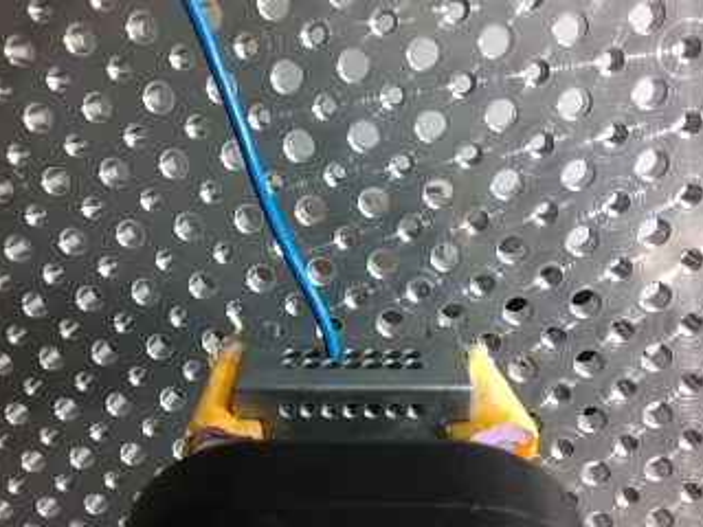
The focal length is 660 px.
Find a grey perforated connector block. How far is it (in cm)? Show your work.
Position in the image: (381, 394)
Opposite edges: (236, 388), (471, 388)
Apparent size = 471 - 236 = 235 px
Physical size: about 4.0 cm
Distance = focal length * physical size / apparent size = 660 * 4.0 / 235 = 11.2 cm
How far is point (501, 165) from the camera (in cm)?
19.5
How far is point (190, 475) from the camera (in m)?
0.08
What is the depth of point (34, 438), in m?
0.24
